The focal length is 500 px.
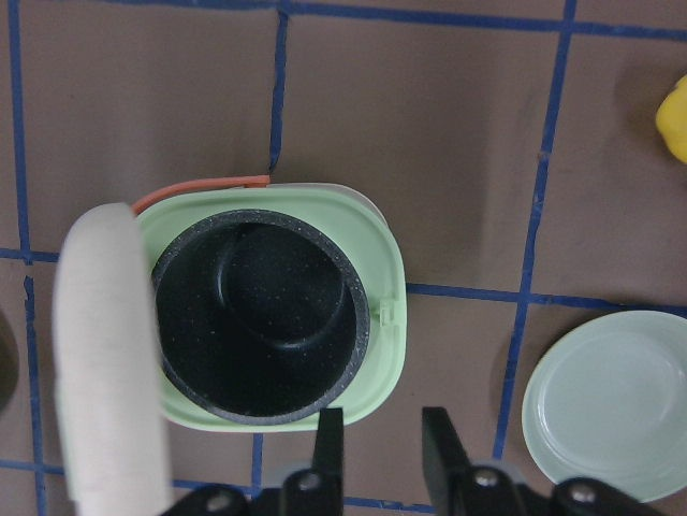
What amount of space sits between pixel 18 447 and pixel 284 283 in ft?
1.254

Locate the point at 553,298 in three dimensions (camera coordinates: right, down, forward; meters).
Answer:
(0.194, 0.042, 0.473)

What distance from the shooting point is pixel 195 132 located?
18.03 inches

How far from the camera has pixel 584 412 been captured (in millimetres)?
485

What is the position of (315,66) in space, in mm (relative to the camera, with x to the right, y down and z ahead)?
(-31, -167, 440)

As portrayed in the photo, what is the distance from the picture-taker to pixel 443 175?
455 mm

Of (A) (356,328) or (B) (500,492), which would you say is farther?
(A) (356,328)

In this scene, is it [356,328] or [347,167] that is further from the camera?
[347,167]

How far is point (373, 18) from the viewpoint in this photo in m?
0.431

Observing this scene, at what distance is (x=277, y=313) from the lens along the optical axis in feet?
1.359

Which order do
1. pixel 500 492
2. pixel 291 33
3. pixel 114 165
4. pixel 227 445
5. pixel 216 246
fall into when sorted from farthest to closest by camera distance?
pixel 227 445 > pixel 114 165 > pixel 291 33 > pixel 216 246 > pixel 500 492

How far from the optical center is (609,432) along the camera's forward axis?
1.604 feet

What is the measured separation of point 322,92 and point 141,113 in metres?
0.169

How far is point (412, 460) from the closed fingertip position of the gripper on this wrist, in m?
0.391

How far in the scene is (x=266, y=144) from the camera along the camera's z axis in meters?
0.457

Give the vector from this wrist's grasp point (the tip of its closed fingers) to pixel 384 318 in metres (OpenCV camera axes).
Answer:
(0.011, -0.020, 0.152)

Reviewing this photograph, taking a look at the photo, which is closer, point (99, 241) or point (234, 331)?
point (99, 241)

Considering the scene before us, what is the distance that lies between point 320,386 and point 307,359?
5.7cm

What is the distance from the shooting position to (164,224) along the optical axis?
32.1 cm

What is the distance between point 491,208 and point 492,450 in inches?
9.84

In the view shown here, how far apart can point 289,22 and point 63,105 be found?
0.735 feet

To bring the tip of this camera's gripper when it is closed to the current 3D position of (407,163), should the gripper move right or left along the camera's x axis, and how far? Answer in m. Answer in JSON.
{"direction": "right", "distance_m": 0.042}

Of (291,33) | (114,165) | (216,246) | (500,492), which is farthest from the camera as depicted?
(114,165)

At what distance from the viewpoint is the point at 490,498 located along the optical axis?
106 millimetres

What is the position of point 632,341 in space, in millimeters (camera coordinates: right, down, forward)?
(267, 82, 467)

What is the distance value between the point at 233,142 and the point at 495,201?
24.8 cm

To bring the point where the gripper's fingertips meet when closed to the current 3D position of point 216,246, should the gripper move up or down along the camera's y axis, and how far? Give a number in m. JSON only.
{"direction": "up", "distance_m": 0.066}
